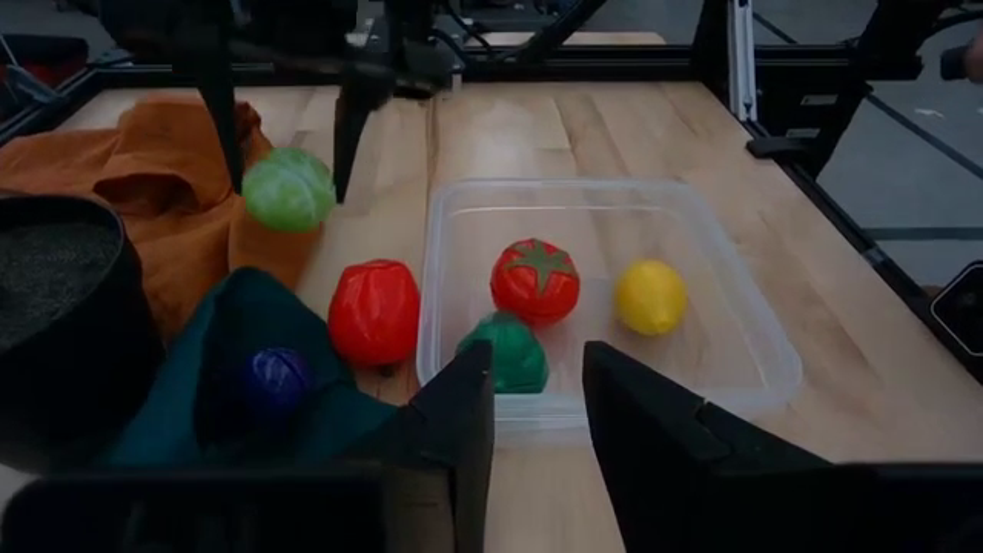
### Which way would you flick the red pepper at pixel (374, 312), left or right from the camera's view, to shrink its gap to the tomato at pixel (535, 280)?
Right.

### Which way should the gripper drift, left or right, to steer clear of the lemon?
Left.

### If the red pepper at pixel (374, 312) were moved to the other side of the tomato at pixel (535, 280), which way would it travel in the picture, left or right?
Right.

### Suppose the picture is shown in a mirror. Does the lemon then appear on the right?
No.

